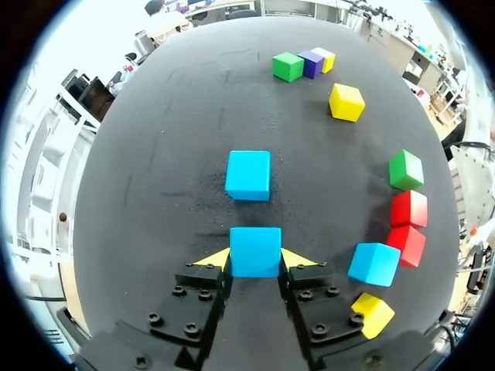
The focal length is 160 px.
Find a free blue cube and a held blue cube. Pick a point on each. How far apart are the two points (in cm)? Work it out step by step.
Free blue cube: at (249, 175), depth ≈ 11.2 cm
Held blue cube: at (254, 250), depth ≈ 9.2 cm
Gap across the image ≈ 4.6 cm
Depth gap = 11.2 − 9.2 = 2.0 cm
Straight-line distance = √(gap across the image² + depth gap²) = √(4.6² + 2.0²) = 5.0 cm
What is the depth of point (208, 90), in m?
0.19
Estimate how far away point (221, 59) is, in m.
0.21
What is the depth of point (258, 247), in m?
0.09
